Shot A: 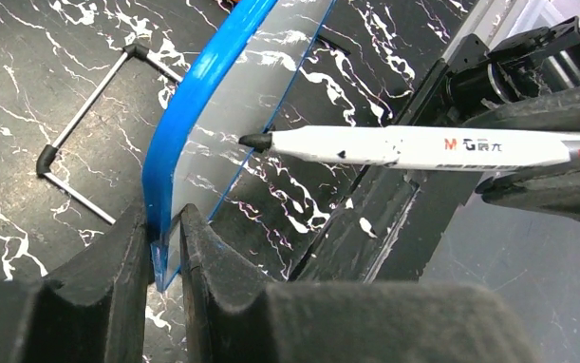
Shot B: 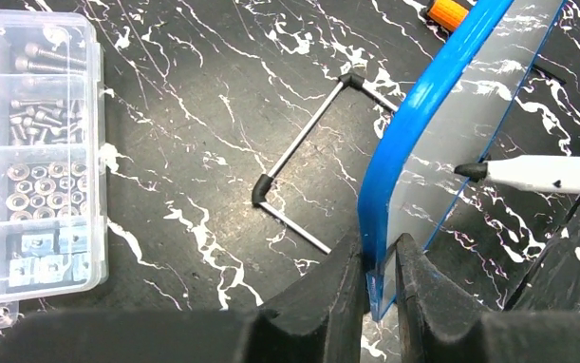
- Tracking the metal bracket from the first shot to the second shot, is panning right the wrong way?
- no
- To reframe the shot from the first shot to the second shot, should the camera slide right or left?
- left
